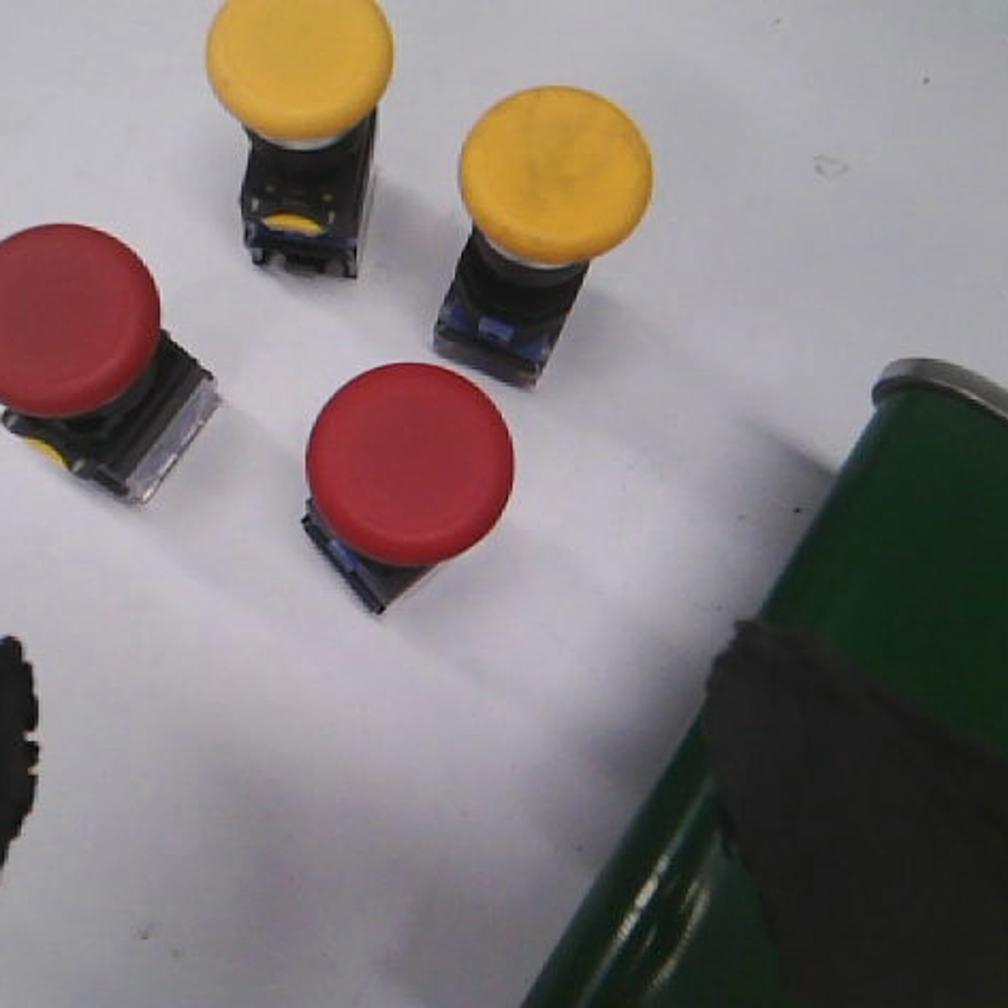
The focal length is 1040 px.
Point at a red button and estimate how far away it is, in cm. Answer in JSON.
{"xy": [58, 308], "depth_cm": 19.6}
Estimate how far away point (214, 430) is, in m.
0.269
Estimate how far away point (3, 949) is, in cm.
23.7
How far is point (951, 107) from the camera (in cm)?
29.5
